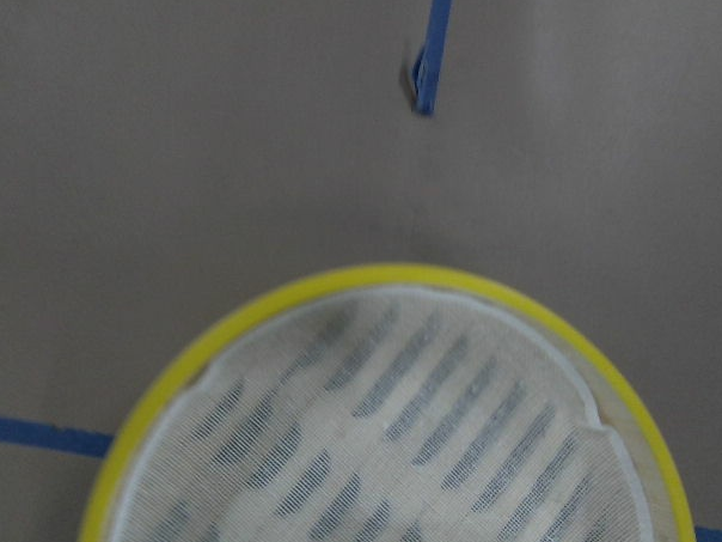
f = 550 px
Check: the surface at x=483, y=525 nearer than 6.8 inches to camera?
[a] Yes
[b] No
b
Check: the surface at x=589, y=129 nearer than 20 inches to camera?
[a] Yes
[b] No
a
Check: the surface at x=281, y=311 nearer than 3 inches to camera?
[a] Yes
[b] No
b
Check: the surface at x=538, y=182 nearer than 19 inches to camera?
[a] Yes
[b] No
a
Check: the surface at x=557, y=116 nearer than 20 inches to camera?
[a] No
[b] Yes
b
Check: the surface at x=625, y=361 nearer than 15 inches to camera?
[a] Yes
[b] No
a
